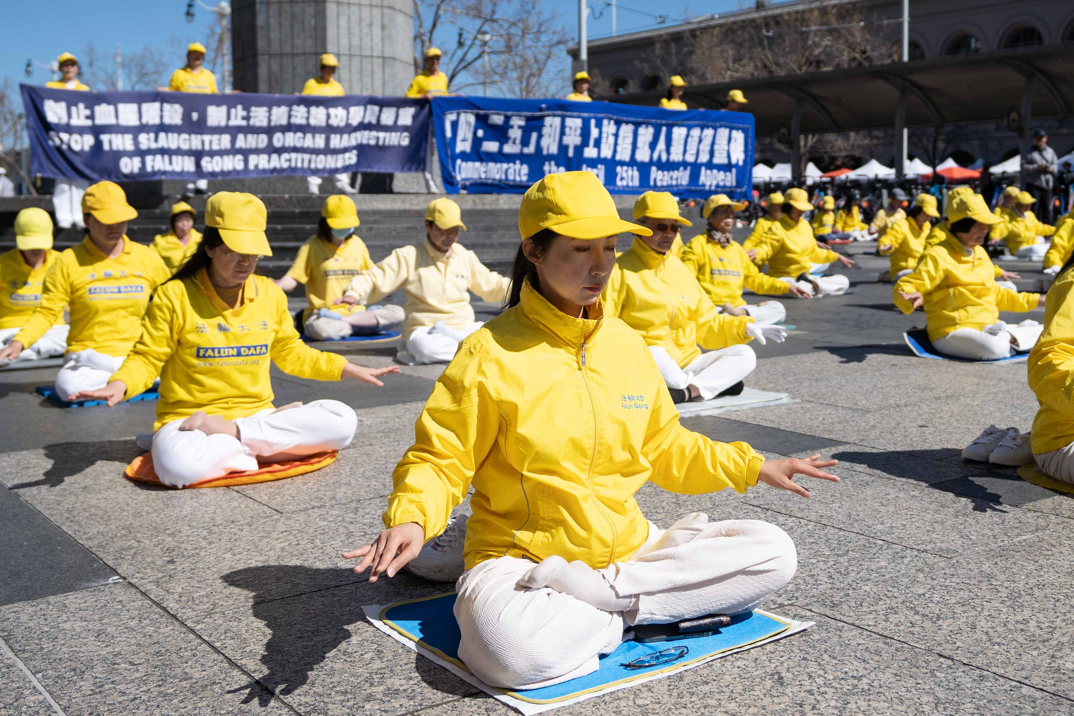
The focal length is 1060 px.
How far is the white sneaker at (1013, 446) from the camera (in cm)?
561.7
